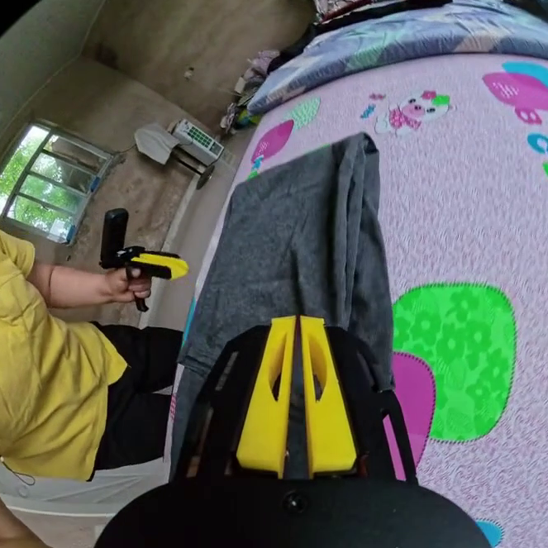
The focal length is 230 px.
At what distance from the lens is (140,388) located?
0.571 metres

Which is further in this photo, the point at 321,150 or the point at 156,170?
the point at 156,170

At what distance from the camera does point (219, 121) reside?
3.178m

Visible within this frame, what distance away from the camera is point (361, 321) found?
0.749 ft

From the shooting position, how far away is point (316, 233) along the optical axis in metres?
0.295

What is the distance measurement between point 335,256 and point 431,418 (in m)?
0.193

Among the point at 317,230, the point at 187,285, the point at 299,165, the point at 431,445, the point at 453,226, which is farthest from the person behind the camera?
the point at 187,285

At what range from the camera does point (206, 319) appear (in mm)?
384

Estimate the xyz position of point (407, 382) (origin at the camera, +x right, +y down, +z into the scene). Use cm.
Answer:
(12.8, 9.9, 18.1)

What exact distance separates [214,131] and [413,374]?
13.383ft

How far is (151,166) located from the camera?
9.174ft

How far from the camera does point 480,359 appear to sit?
14.5 centimetres

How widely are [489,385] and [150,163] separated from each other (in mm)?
3611

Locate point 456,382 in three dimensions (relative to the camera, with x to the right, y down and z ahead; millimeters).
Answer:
(164, 89, 151)

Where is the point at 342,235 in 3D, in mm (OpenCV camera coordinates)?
(75, -45, 254)

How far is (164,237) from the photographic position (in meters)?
2.952

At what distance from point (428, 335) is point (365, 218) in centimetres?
15.3

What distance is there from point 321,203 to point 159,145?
306.7cm

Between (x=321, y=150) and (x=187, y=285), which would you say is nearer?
(x=321, y=150)

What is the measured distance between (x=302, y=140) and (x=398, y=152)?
0.240 metres

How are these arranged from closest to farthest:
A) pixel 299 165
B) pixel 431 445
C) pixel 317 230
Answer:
pixel 431 445, pixel 317 230, pixel 299 165

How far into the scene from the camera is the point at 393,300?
22.5 cm

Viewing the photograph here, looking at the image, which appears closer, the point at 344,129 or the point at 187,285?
the point at 344,129
